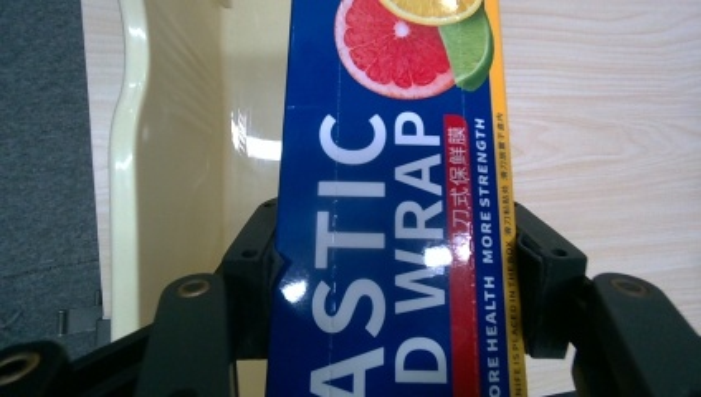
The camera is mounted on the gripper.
### Would you say the spot at <331, 194> lies more than 14 centimeters from where the camera is? Return a boolean.
False

### How far does the plastic wrap box near <389, 205> sit from the spot at <19, 202> in centimeters? No need to be exact. Just the number.
105

### Which is nearer to us in this shot, the spot at <409, 55> or the spot at <19, 202>?
spot at <409, 55>

### Is the spot at <65, 38> farther from the camera than the plastic wrap box near <389, 205>? Return a boolean.
True

### i need the depth for the spot at <298, 351>
Use centimeters. No need to be exact. Just the number.
8

### Give me the depth of the spot at <655, 316>. Use centimeters. No need to be exact. Just the number.
6

### Say whether the spot at <496, 234> is located less than 3.3 centimeters from the camera that shot this. Return a boolean.
False

